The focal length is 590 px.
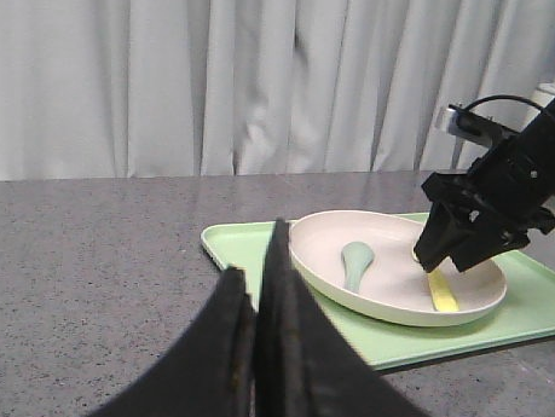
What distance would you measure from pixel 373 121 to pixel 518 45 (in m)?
0.296

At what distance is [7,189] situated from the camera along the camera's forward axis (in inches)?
28.54

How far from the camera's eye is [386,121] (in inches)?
39.24

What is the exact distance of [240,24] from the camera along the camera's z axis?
82.1cm

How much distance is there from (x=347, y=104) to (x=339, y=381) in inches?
34.88

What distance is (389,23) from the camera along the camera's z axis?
3.035 ft

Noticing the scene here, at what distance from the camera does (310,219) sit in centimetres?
68.2

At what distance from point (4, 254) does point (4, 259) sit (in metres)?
0.011

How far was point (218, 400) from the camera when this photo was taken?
0.234 ft

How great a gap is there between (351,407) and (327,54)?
852 mm

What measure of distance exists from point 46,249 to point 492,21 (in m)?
0.803

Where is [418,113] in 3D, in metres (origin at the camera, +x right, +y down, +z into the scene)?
(0.241, -0.163, 1.010)

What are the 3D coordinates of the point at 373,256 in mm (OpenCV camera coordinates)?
(105, 53, 657)

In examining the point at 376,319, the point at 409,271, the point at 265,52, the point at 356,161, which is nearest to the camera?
the point at 376,319

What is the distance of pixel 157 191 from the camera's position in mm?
785

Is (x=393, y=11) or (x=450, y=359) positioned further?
(x=393, y=11)

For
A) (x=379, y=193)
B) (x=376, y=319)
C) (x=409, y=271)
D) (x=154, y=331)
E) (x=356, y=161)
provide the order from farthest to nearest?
(x=356, y=161) → (x=379, y=193) → (x=409, y=271) → (x=376, y=319) → (x=154, y=331)

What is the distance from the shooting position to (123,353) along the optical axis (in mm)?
463

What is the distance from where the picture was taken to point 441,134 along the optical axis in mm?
1061

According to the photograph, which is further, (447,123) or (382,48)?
(382,48)

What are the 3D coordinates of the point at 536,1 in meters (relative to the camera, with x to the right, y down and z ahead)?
(0.439, -0.351, 1.004)

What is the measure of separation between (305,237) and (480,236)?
186 mm

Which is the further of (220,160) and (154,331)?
(220,160)
